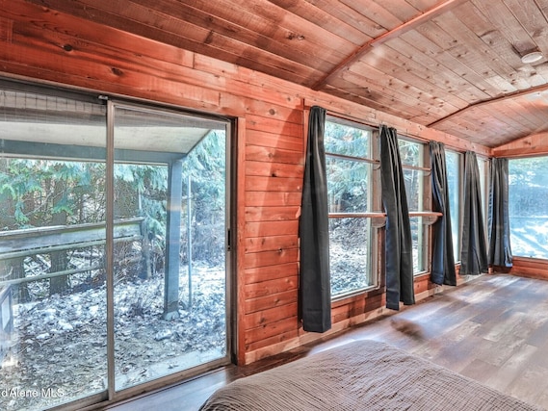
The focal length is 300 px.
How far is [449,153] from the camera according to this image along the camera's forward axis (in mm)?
4695

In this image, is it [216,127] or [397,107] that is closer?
[216,127]

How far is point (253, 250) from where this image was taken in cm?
235

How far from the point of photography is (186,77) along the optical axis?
203 cm

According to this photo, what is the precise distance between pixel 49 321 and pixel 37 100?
1246 millimetres

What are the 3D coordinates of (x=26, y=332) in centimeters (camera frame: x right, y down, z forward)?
(-137, 70, 163)

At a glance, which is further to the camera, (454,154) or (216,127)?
(454,154)

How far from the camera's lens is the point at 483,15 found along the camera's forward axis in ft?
6.66

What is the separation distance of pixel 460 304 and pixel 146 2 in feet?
14.5

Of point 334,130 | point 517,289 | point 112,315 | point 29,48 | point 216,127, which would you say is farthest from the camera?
point 517,289

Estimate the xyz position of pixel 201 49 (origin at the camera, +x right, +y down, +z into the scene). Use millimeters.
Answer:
(-498, -1076, 2044)

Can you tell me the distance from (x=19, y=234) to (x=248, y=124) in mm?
1600

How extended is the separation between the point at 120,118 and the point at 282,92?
1292 mm

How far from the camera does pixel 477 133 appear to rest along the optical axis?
4606 millimetres

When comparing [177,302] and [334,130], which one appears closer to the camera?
[177,302]

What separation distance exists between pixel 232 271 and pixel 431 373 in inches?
58.2

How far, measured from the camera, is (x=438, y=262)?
4.01 m

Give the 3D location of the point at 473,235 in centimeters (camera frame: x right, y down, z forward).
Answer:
(309, 46, 459)

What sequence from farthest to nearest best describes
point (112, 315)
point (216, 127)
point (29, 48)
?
1. point (216, 127)
2. point (112, 315)
3. point (29, 48)

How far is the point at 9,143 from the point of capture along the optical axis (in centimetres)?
159

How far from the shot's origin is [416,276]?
3.94m

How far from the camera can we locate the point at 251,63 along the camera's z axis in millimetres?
2256

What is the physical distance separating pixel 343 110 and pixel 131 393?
9.49 ft
